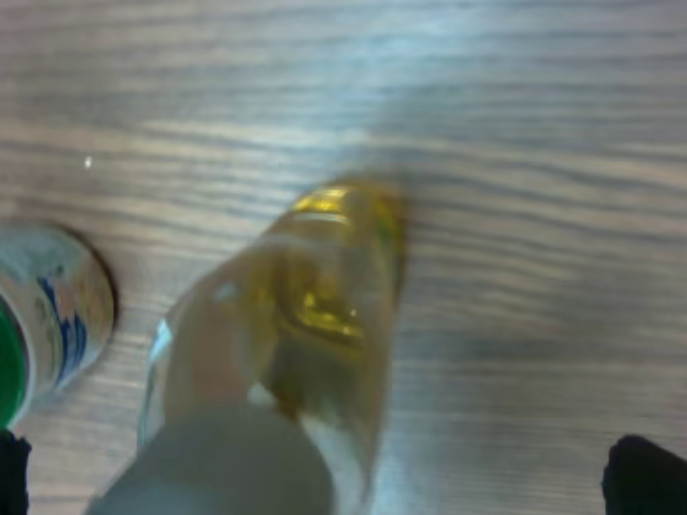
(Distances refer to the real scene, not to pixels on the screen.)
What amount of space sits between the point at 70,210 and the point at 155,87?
0.061 m

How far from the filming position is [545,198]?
0.206 meters

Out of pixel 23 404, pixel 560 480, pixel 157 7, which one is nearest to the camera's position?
pixel 23 404

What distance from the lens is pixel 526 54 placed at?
0.641ft

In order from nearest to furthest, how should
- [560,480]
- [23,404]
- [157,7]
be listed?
[23,404]
[157,7]
[560,480]

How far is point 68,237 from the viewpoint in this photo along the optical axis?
0.731 ft

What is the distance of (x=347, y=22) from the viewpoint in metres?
0.199

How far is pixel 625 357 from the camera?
0.708 ft

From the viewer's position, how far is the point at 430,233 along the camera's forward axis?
0.213 metres

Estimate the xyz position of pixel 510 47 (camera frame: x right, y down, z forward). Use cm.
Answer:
(5.7, -7.1, 19.5)

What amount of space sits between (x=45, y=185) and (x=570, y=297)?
20.7cm

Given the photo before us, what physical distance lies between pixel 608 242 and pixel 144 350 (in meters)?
0.185

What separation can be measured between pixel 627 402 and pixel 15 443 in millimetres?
208

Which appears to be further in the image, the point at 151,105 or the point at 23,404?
the point at 151,105

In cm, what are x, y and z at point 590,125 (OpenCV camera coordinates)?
(8.5, -4.5, 19.8)

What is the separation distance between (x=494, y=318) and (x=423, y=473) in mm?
72

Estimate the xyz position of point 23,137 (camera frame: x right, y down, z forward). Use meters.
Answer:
(-0.126, -0.047, 0.222)

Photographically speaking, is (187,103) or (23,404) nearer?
(23,404)

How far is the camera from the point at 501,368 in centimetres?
22.2

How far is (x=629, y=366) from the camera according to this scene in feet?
0.710

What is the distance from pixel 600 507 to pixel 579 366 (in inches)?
2.40

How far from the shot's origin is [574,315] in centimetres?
21.4
